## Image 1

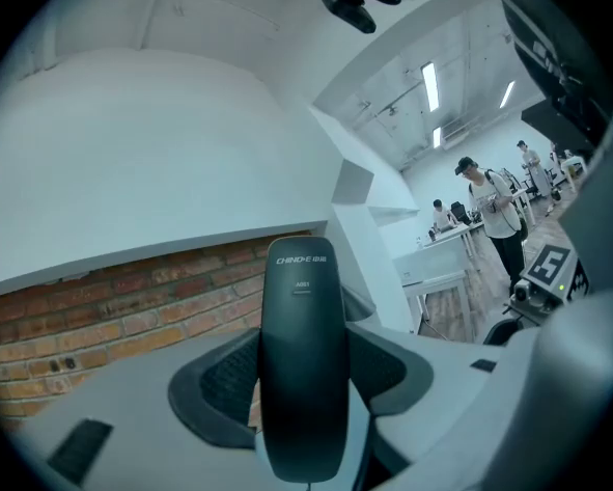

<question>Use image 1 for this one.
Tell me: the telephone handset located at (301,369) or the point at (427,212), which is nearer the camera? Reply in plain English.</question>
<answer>The telephone handset located at (301,369), by the look of it.</answer>
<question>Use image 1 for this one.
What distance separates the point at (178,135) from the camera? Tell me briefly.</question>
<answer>I'd estimate 36.2 centimetres.</answer>
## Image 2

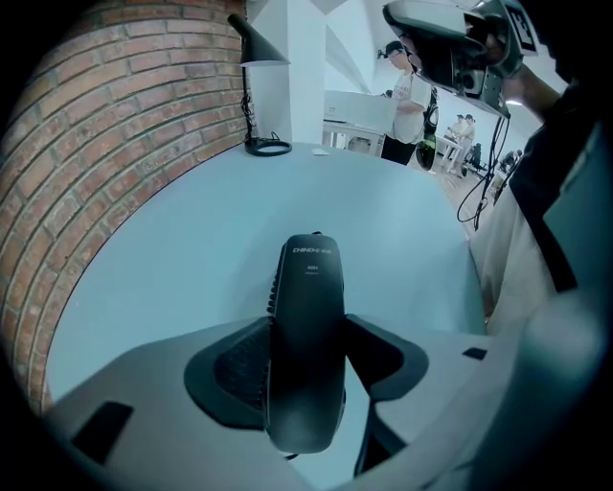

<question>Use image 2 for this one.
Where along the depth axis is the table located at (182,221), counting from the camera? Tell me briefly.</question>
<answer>It's about 22.4 centimetres away.</answer>
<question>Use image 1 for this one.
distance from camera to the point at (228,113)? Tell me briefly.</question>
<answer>I'd say 54.8 centimetres.</answer>
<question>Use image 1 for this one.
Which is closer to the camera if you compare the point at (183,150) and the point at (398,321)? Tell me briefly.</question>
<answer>The point at (183,150) is nearer.</answer>
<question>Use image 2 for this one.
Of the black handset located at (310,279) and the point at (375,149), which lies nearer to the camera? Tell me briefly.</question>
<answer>Closer: the black handset located at (310,279)</answer>
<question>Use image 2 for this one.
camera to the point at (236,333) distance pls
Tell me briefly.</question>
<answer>7.2 centimetres.</answer>
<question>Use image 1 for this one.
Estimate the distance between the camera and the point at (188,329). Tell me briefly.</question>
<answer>It's 33.8 centimetres away.</answer>
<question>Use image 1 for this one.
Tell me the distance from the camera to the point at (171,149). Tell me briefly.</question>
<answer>I'd say 34.0 centimetres.</answer>
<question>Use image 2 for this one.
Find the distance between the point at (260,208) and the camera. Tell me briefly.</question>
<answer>Depth: 24.1 centimetres.</answer>
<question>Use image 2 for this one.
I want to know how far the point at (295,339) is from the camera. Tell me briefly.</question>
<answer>Close to 9.4 centimetres.</answer>
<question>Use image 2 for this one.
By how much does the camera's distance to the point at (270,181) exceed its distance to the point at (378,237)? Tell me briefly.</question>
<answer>by 9.7 centimetres</answer>
